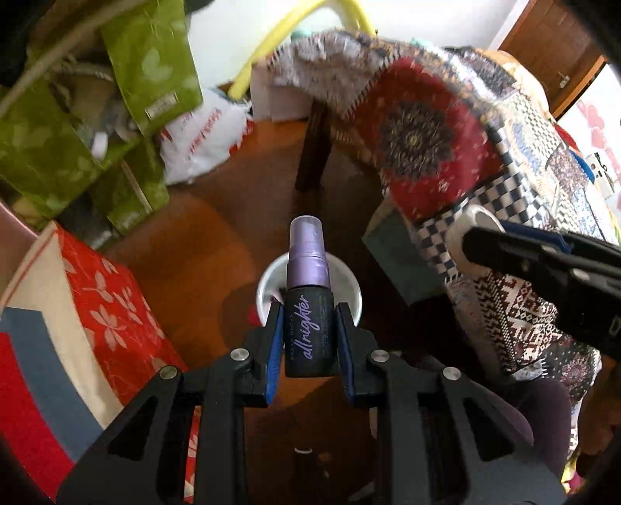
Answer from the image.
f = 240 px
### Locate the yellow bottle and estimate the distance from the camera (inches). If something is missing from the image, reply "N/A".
N/A

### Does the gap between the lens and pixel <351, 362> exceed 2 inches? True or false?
true

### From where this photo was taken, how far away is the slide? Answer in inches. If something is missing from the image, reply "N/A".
N/A

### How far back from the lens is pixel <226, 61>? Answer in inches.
approx. 25.2 inches

